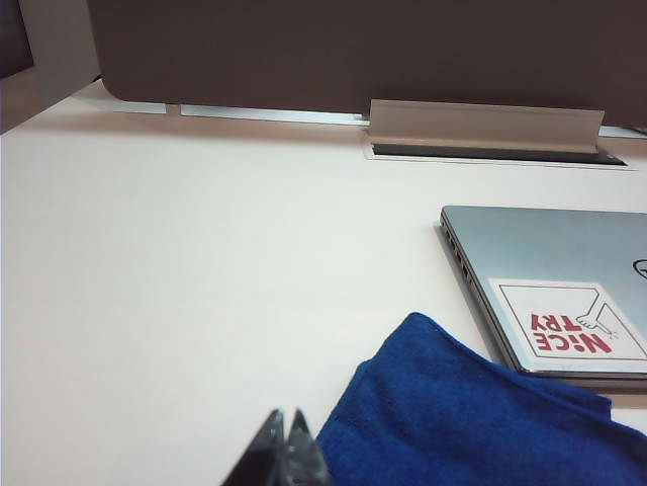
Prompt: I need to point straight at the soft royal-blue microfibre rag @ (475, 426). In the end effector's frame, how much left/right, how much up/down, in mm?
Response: 87 mm right / 130 mm down

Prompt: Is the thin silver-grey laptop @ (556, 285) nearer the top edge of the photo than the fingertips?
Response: yes

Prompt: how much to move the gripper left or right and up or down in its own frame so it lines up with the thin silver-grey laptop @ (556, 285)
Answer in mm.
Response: 184 mm right / 126 mm down

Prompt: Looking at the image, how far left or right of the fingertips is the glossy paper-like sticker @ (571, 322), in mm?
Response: 177 mm right

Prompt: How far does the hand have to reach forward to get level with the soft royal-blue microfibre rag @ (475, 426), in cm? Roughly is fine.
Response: 11 cm

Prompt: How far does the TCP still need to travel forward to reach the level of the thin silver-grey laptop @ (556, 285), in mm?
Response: 241 mm

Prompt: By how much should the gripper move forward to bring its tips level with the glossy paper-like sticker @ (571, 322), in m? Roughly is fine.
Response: 0.20 m

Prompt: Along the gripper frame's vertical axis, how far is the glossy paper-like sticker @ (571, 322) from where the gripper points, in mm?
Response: 128 mm down

